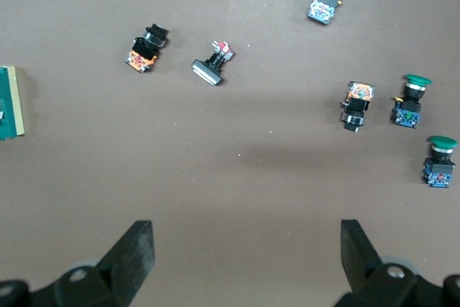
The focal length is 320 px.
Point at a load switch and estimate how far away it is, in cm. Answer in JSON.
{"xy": [7, 103], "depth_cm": 54.7}
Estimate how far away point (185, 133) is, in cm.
55.5
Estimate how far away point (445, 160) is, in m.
0.510
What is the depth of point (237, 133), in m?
0.548
